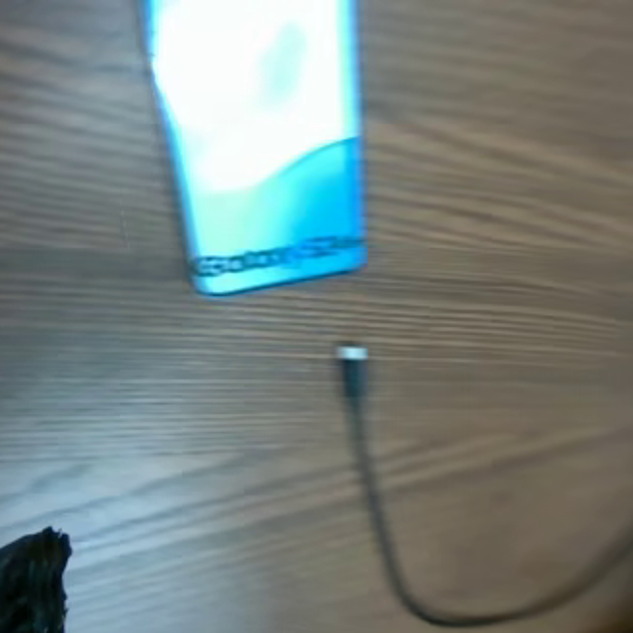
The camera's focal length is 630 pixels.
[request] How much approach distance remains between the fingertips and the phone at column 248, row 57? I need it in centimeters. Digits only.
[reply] 18.7
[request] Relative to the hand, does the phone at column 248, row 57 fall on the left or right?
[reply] left
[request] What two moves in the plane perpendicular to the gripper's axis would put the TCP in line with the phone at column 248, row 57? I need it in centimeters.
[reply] 4.5 left, 6.7 up
